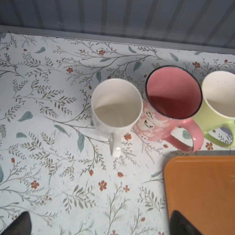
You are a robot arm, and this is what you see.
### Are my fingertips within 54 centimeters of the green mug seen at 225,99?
yes

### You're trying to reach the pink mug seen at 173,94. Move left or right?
I'd say right.

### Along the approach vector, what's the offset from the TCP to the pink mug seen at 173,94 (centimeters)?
Close to 23.1 centimeters.

